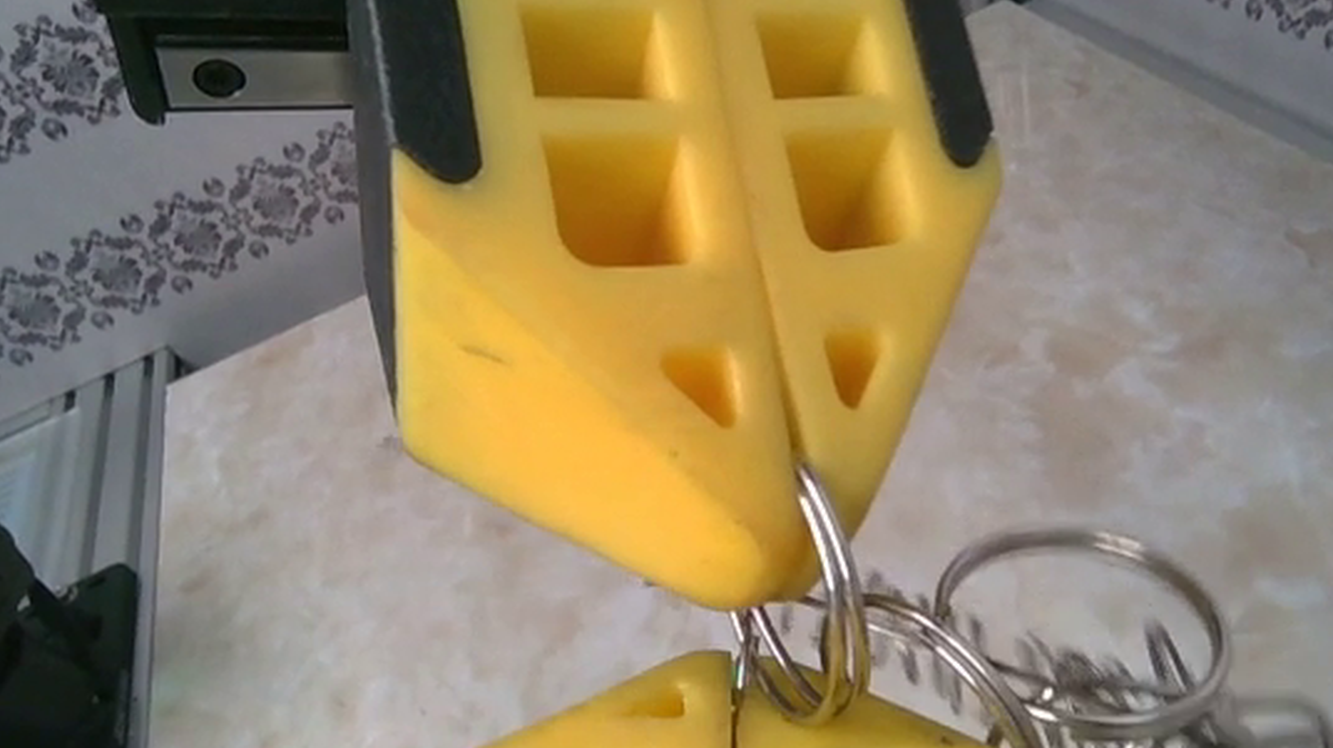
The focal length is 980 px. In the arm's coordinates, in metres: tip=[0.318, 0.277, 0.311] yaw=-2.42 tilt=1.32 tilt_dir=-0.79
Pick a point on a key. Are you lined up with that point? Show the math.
Key: at (737, 677)
Where the gripper would land if it went straight down: (738, 707)
Offset right in the image ≈ 0.002 m
Offset up in the image ≈ -0.003 m
Image right, in the arm's axes = (cos(yaw), sin(yaw)) = (cos(-2.42), sin(-2.42)) = (-0.751, -0.661)
Image up, in the arm's axes = (-sin(yaw), cos(yaw)) = (0.661, -0.751)
Move = offset right × image right + offset up × image up = 0.002 × (-0.751, -0.661) + (-0.003) × (0.661, -0.751) = (-0.003, 0.001) m
Target = tip + move = (0.318, 0.277) + (-0.003, 0.001) = (0.315, 0.278) m
Length of the move = √((-0.003)² + 0.001²) = 0.003 m
Lined up (within 0.02 m)? 0.003 < 0.02, so yes
